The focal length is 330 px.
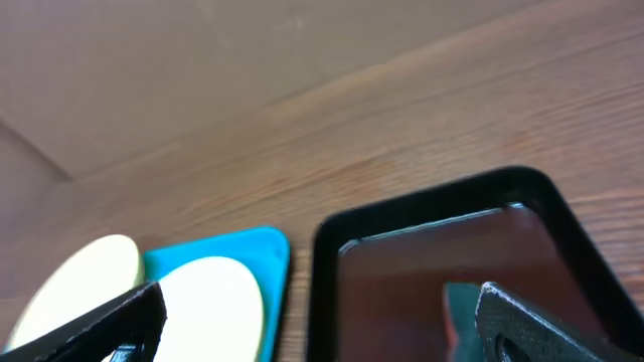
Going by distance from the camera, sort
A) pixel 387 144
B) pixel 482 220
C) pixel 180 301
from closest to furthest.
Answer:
pixel 482 220 → pixel 180 301 → pixel 387 144

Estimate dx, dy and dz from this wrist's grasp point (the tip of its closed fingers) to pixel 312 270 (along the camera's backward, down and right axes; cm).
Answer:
(-17.5, 4.1, -0.5)

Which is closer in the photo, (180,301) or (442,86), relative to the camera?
(180,301)

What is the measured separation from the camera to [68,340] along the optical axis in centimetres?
6.1

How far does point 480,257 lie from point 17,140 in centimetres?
113.0

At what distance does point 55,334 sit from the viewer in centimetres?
6.3

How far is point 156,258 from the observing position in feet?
1.42

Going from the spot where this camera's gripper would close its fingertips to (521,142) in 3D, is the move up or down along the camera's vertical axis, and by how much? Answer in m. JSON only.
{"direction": "up", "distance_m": 0.071}

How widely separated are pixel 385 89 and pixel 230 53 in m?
0.31

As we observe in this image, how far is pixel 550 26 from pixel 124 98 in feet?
2.60

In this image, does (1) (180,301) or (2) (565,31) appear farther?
(2) (565,31)

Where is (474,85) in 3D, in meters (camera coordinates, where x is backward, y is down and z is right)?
(-0.411, -0.119, 0.196)

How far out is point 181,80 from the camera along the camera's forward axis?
0.67 meters

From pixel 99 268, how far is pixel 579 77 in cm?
65.5

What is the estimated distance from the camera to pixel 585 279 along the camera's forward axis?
210 millimetres

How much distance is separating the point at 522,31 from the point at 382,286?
0.41 m

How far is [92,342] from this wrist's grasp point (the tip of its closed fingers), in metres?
0.05

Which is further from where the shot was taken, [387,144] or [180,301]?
[387,144]

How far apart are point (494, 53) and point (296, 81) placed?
13.45 inches

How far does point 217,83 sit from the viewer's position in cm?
65.8

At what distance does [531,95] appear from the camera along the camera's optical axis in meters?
0.35

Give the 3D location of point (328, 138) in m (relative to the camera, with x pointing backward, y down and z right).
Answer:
(-0.474, -0.060, 0.014)

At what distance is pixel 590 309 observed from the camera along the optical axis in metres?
0.20

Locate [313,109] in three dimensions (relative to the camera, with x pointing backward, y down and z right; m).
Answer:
(-0.561, -0.121, -0.010)

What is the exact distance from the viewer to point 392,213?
28.8 centimetres

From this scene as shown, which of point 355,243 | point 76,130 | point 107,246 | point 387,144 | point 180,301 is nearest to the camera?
point 355,243

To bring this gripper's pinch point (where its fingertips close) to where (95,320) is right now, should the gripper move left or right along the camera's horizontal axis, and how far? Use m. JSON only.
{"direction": "left", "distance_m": 0.047}
